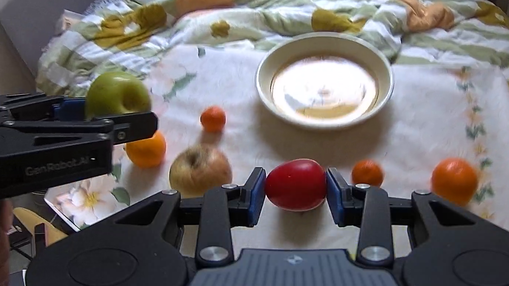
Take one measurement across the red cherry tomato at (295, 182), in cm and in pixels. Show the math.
Actual span ≈ 2.6 cm
Edges: (295, 159), (295, 210)
Apparent span = 210 - 159 = 51 px
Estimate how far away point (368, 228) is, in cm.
7.0
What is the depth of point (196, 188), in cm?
25.7
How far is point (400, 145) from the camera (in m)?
0.333
